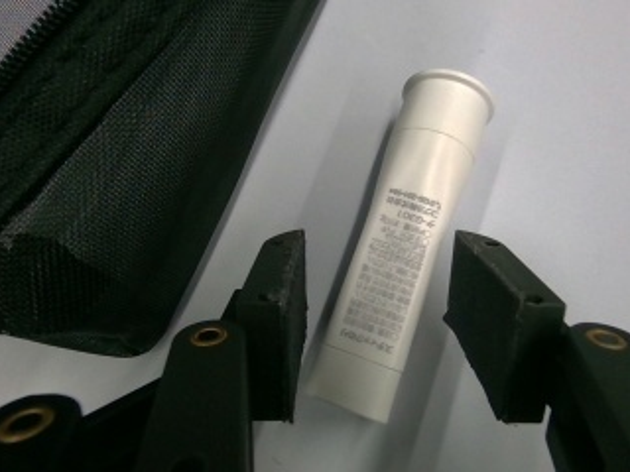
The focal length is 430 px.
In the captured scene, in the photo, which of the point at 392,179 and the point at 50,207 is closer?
the point at 50,207

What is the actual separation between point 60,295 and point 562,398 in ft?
0.279

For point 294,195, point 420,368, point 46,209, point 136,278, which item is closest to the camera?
point 46,209

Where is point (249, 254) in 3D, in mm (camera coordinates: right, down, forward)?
(-19, 6, 129)

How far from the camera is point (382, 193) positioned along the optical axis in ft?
0.353

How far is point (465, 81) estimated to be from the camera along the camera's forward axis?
112mm

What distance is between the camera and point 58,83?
2.55 inches

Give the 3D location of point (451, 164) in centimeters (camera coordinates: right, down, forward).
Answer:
(3.5, -1.9, 10.8)

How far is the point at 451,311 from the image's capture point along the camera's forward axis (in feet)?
0.322

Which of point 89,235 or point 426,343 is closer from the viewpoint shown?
point 89,235

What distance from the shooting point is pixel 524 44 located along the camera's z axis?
0.143m

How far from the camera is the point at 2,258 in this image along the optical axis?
0.069m

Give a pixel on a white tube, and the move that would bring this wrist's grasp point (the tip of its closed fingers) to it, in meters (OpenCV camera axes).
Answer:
(398, 256), offset (0.003, -0.003, -0.011)

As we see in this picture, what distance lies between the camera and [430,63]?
144 millimetres

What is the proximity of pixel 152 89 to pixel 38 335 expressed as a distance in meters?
0.046

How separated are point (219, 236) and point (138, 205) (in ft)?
0.160

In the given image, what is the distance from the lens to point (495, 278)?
7.4cm

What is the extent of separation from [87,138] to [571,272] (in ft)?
0.400
